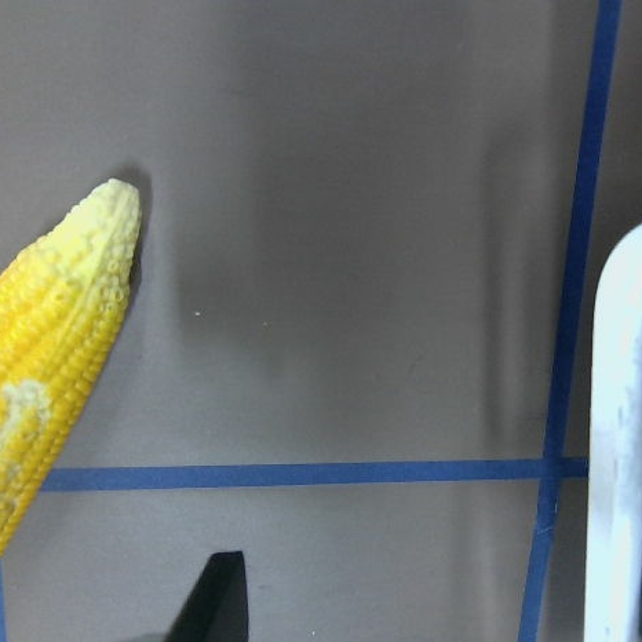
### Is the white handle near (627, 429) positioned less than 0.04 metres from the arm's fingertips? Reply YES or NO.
NO

